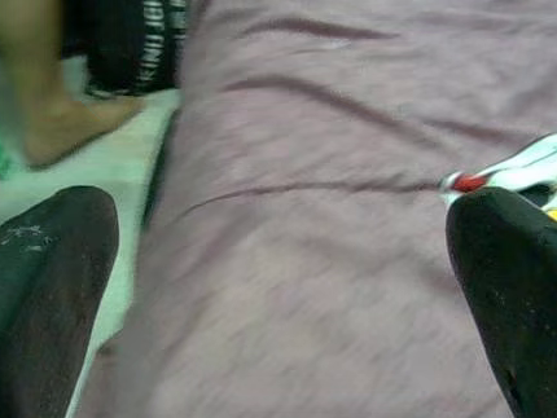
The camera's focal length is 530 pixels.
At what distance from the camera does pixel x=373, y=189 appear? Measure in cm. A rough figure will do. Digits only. 27
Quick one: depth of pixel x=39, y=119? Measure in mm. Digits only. 809
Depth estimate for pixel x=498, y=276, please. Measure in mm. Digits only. 84
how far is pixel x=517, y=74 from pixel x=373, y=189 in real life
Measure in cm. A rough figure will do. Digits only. 14
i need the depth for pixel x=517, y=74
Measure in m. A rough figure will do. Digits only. 0.33
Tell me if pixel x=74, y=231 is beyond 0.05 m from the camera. Yes
